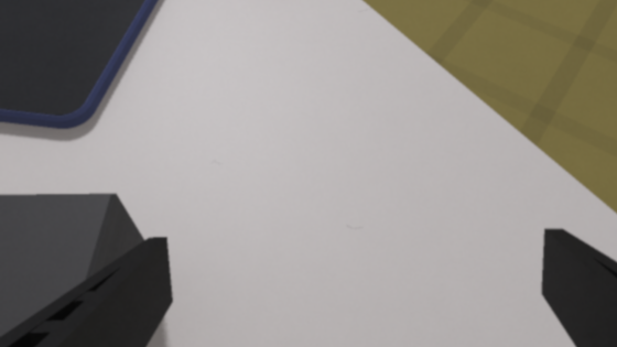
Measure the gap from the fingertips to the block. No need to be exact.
Estimated at 8 cm.
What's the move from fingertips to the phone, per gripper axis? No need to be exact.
13 cm left, 6 cm up and 16 cm forward, gripper frame.
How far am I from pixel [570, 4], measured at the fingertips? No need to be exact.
My estimate: 23 cm.
